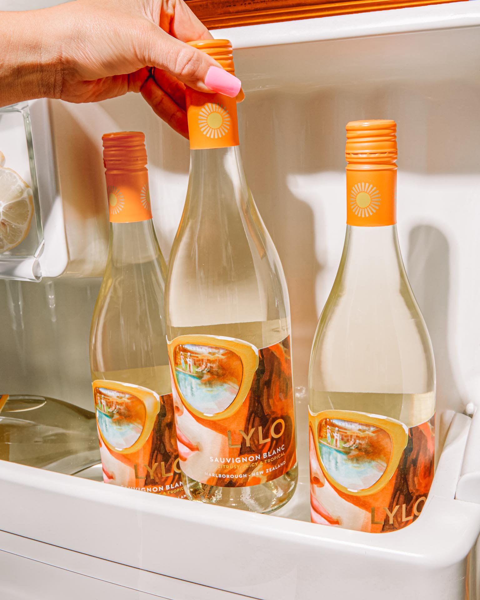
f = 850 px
Check whether the distance from the camera to the wine label at pixel x=232, y=410 exceeds 20 cm. Yes or no?
Yes
distance from the orange bottle cap at pixel x=212, y=105 to the wine label at pixel x=232, y=410? Give it in centimetres.
About 18.2 cm
Less than 100 cm from the camera: is that where the orange bottle cap at pixel x=212, y=105 is? Yes or no?
Yes
which is deeper the point at x=232, y=425 or the point at x=290, y=266
The point at x=290, y=266
Check whether the distance from the camera to the point at x=423, y=140 exceeds 100 cm. Yes or no?
No
So how far away from us is the point at x=358, y=430 in this picture? Give it in centimetres.
About 48.3 cm
Estimate the distance that separates the point at x=423, y=140 and the point at x=358, y=430. Give it in centimetres.
About 20.0 cm
Measure how far the point at x=232, y=425 and the point at x=290, y=266 are from each other. Give it in centimetres.
About 15.1 cm
